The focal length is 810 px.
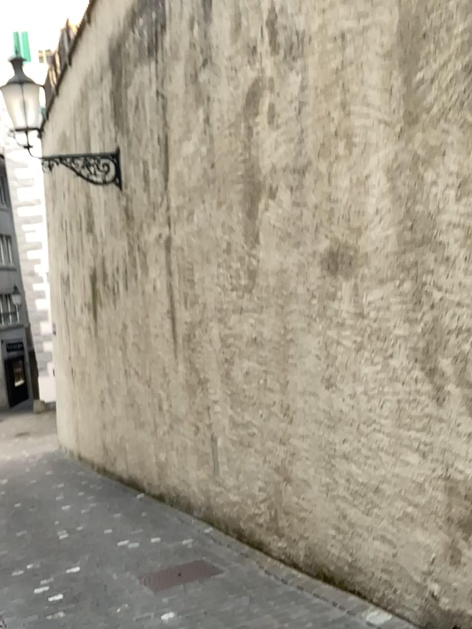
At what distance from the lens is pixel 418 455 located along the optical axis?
337 cm

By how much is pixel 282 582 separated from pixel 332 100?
2.68 metres

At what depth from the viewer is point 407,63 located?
3.28 m

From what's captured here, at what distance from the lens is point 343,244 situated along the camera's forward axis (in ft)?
12.7

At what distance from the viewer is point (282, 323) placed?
4.63 meters

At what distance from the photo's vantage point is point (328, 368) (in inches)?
163

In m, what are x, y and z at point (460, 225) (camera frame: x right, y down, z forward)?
(0.83, -0.33, 3.02)

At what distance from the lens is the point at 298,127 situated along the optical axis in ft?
14.1

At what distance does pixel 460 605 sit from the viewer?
3.12m

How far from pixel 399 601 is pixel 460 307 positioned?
140 centimetres

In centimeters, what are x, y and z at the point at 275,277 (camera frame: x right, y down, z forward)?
(23, -21, 468)

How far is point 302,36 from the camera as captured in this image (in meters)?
4.19

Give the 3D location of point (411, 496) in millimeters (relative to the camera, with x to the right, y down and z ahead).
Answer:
(746, 775, 3451)

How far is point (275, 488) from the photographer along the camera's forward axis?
195 inches
